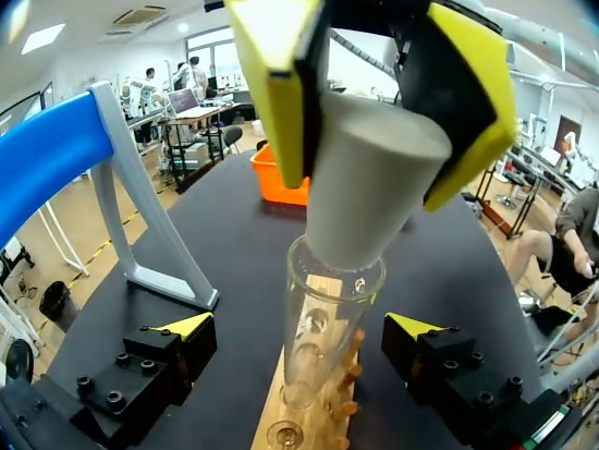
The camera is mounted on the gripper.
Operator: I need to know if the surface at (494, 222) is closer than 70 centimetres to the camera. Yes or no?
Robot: No.
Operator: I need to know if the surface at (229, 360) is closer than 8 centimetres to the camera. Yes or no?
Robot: No.
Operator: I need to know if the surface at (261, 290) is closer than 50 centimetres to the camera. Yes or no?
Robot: Yes.
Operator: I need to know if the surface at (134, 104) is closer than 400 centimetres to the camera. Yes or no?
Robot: Yes.
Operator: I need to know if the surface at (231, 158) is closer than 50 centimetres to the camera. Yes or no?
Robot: No.
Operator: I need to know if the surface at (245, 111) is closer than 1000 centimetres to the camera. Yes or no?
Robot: Yes.
